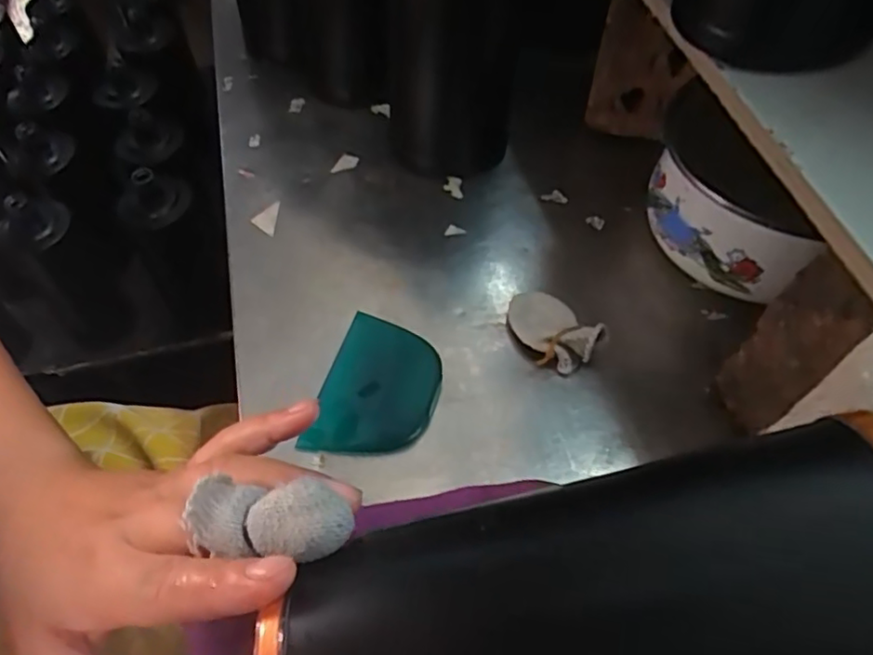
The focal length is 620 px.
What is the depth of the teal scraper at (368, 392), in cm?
32.4
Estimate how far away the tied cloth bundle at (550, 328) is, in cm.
32.7
